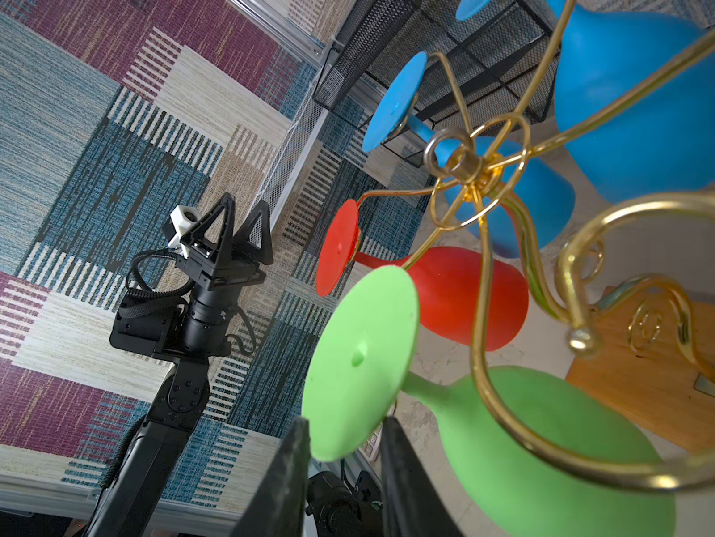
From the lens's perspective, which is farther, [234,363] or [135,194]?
[234,363]

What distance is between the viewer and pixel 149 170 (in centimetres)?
61.2

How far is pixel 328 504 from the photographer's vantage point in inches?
17.31

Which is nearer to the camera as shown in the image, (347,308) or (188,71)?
(347,308)

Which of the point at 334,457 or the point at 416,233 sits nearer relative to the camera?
the point at 334,457

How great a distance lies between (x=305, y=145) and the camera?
0.644 m

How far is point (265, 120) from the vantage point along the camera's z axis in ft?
2.317

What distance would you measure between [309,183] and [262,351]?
0.407 meters

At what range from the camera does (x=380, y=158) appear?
83.4 cm

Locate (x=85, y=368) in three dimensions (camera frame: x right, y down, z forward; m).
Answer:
(-0.547, 0.187, 0.584)

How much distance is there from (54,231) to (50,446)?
39.4 centimetres

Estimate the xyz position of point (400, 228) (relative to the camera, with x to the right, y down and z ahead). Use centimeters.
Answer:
(12.1, -10.9, 87.1)

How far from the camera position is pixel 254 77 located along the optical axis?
690 millimetres

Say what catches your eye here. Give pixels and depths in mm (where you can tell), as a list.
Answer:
- hub [477,181]: 149 mm
- empty scroll [663,200]
- stem [421,389]

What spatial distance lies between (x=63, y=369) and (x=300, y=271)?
50.7 cm

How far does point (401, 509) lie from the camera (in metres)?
0.065

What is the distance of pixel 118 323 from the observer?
0.344m

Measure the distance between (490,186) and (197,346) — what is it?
37.9 centimetres
